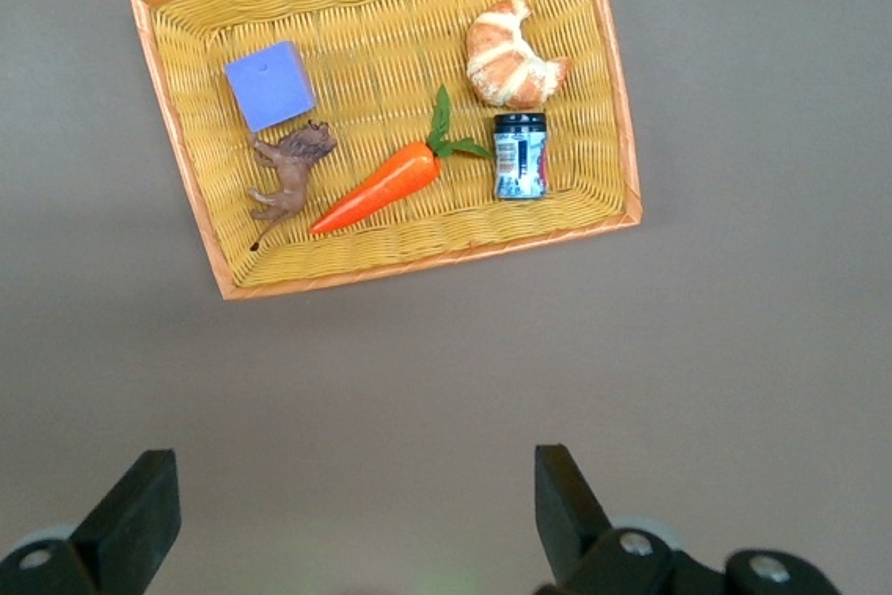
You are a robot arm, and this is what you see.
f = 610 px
1. Approach-axis distance from fingertips to the block, please. [m] Format: JSON
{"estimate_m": 0.380}
2. Which way in the onboard image, up or down, gets the tool pointing at the block? Format: JSON
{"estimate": "up"}
3. For the block, what's the left/right correction for the gripper in m? Format: JSON Use signs: + is left.
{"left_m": 0.099}
